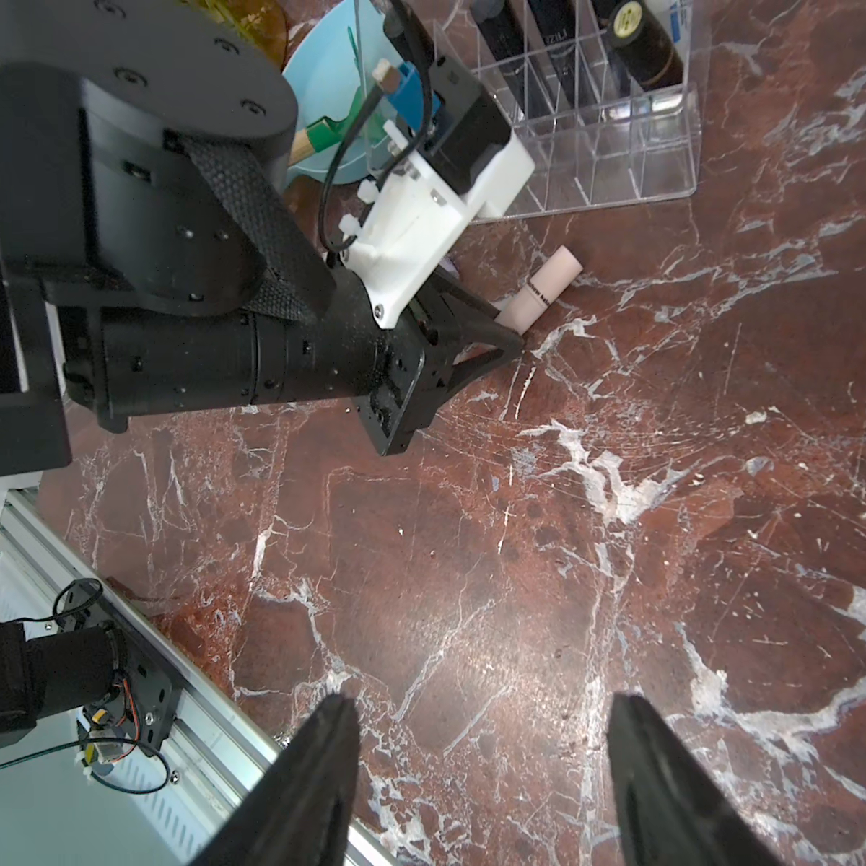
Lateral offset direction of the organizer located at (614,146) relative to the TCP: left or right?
Confirmed: right.

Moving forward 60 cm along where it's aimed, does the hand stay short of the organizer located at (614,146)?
nope

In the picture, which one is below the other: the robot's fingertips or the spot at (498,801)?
The spot at (498,801) appears below the robot's fingertips in the picture.

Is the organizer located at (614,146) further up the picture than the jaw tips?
Yep.

